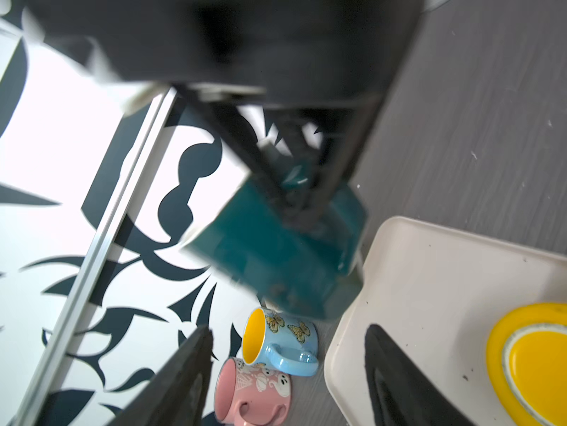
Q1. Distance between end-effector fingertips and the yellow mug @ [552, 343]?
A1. 16.6 centimeters away.

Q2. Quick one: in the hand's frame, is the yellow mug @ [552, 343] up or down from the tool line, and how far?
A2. Move the gripper 4.4 centimeters down.

